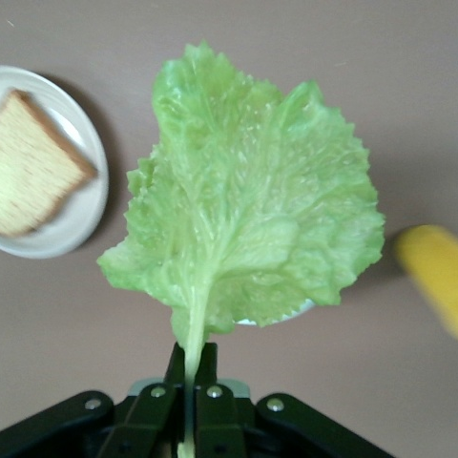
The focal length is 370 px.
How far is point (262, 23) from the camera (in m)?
0.34
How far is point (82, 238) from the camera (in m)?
0.40
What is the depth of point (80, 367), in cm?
48.5
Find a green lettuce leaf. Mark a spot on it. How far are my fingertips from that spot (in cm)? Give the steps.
Where the fingertips would meet: at (197, 365), depth ≈ 16.4 cm
Green lettuce leaf: at (254, 219), depth ≈ 14.3 cm
Ahead = object depth − fingertip depth = 14.3 − 16.4 = -2.1 cm
Right of the fingertips ≈ 2.3 cm
Down from the fingertips ≈ -6.4 cm
Straight-line distance = √(ahead² + right² + down²) = √((-2.1)² + 2.3² + (-6.4)²) = 7.1 cm
